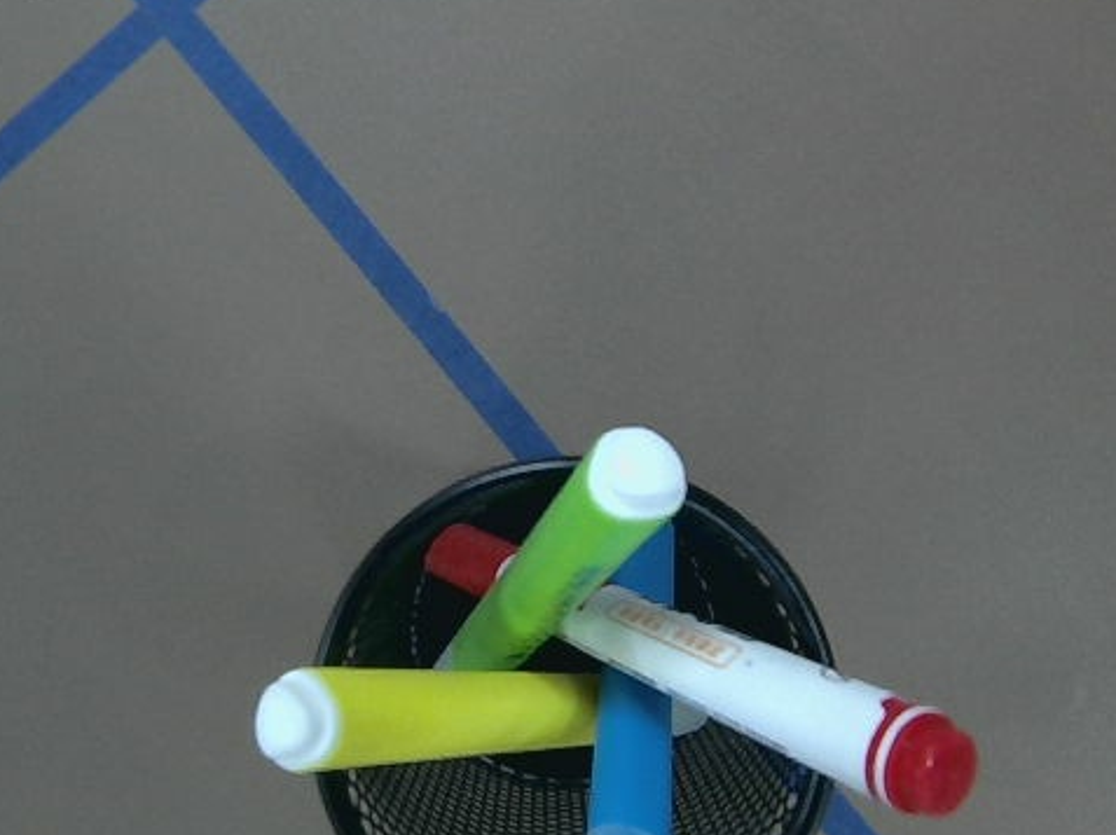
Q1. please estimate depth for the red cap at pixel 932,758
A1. 14.8 cm.

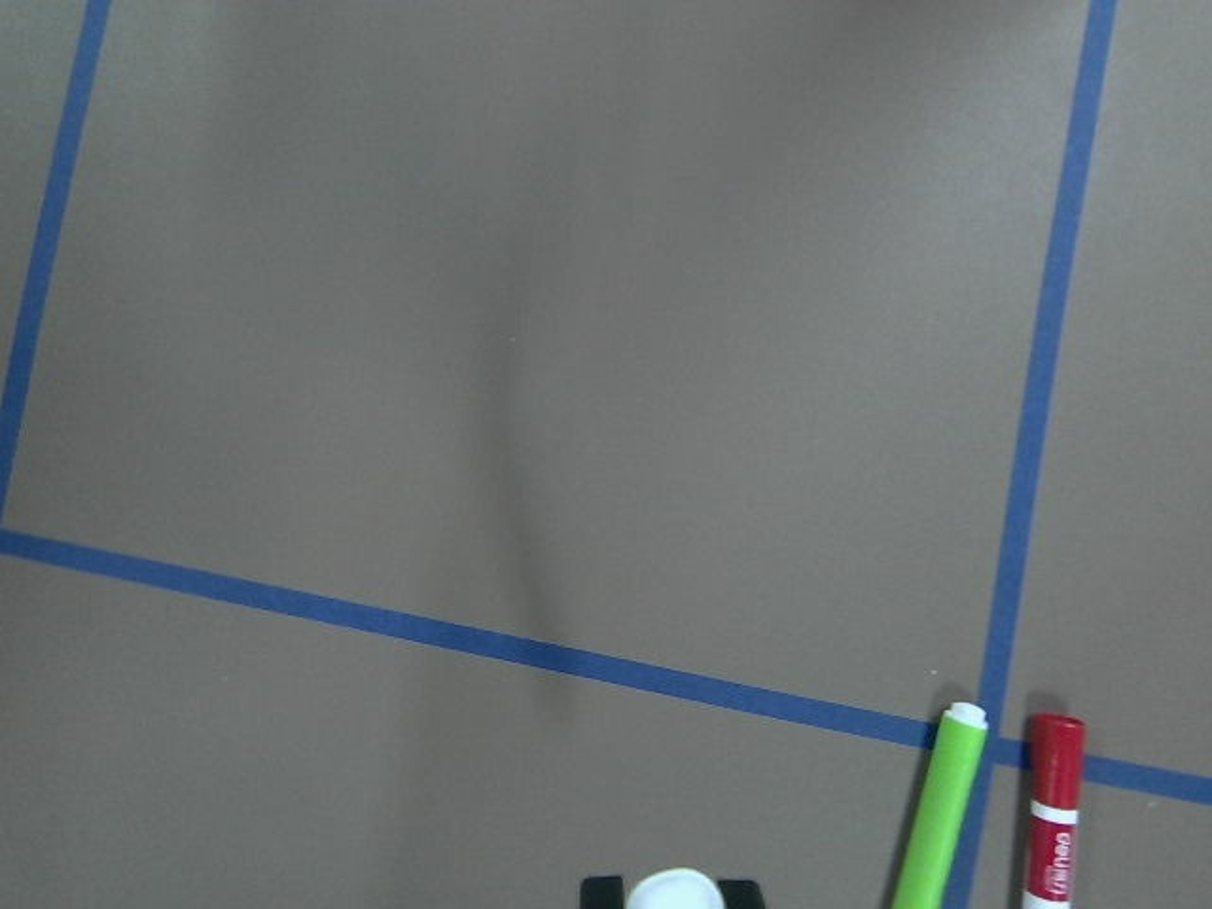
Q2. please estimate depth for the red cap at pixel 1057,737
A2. 31.8 cm.

